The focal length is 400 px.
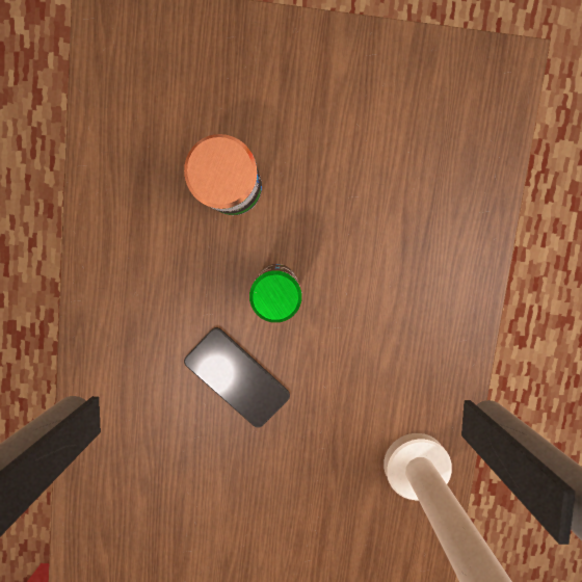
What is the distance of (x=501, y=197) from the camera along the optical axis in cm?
51.8

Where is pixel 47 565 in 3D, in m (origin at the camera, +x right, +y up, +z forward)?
(-0.857, -0.967, 1.390)

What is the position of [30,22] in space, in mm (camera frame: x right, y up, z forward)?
(-782, 807, 1187)

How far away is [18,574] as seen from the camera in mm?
1406

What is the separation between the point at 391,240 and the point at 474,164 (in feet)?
0.471

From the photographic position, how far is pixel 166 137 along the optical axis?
49.9cm

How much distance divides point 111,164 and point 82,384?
0.294 meters

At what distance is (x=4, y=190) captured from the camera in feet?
4.084

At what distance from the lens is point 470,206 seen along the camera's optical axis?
0.519m

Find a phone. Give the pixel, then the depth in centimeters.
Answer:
(237, 377), 53.1 centimeters

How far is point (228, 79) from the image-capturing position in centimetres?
49.3

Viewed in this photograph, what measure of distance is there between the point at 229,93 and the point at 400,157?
0.232 meters

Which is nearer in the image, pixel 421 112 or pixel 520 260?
pixel 421 112

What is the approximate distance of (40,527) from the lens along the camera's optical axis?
1.387 metres

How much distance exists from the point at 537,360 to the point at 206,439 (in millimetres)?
1255

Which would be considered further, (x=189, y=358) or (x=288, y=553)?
(x=288, y=553)

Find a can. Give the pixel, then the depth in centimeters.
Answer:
(275,294), 39.2 centimeters

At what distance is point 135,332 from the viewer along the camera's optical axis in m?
0.529

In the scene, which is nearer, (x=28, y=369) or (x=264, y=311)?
(x=264, y=311)
